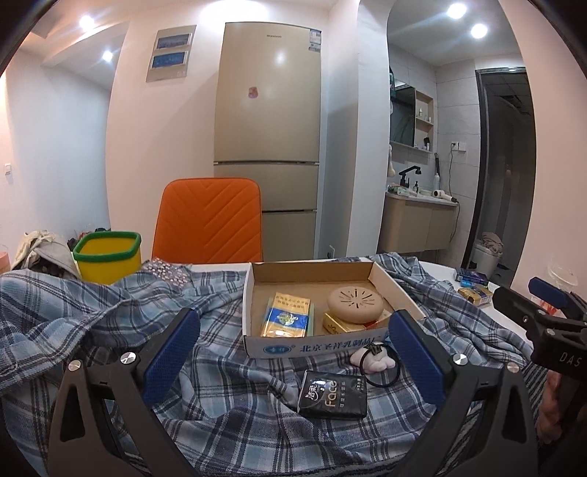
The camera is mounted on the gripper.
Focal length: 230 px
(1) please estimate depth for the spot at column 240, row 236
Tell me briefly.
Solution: In camera coordinates, the spot at column 240, row 236 has a depth of 646 mm.
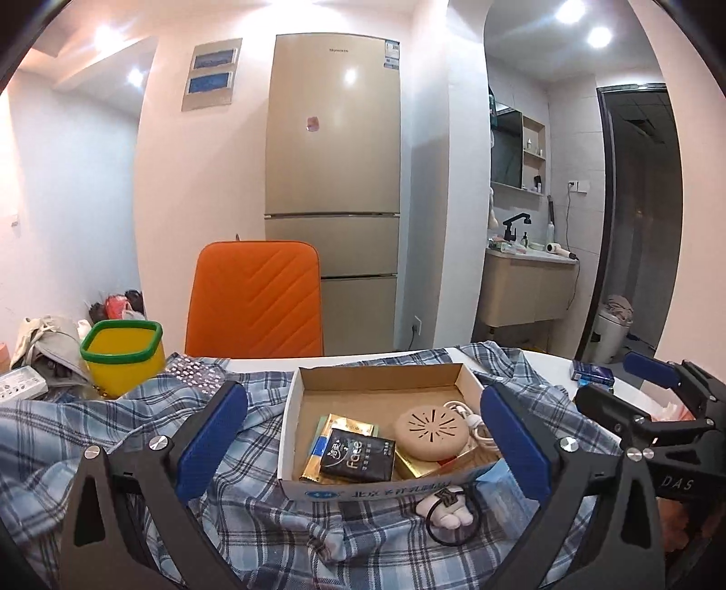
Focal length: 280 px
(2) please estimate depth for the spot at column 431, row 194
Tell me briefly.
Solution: In camera coordinates, the spot at column 431, row 194 has a depth of 1285 mm.
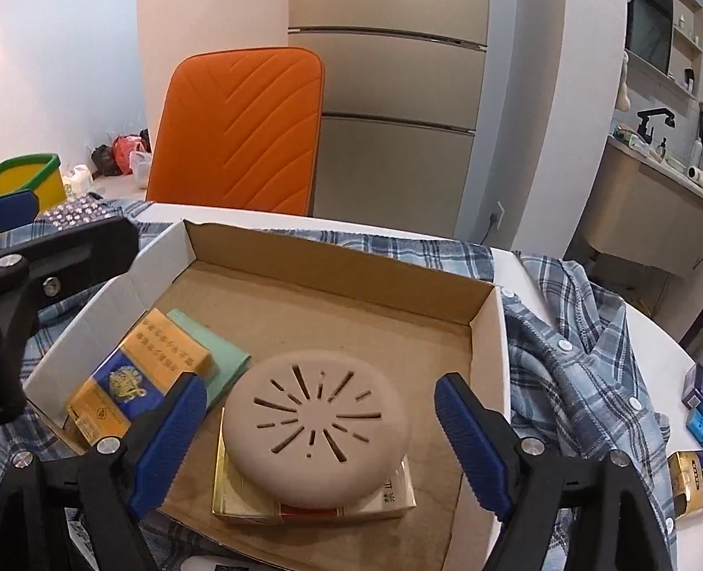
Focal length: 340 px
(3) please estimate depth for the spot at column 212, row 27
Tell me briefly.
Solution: In camera coordinates, the spot at column 212, row 27 has a depth of 1039 mm.
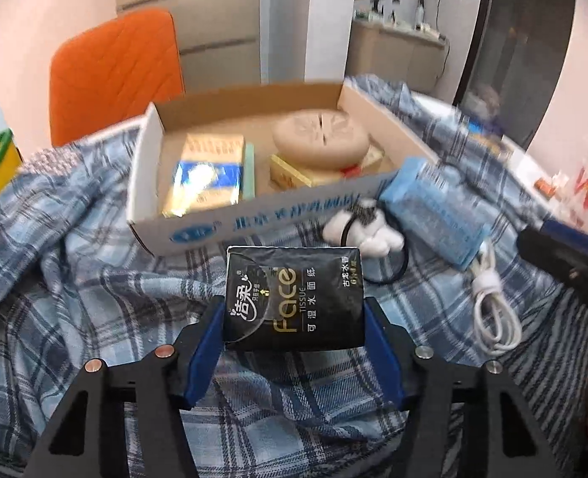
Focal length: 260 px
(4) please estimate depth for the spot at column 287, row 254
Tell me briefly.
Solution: In camera coordinates, the spot at column 287, row 254 has a depth of 117 mm.
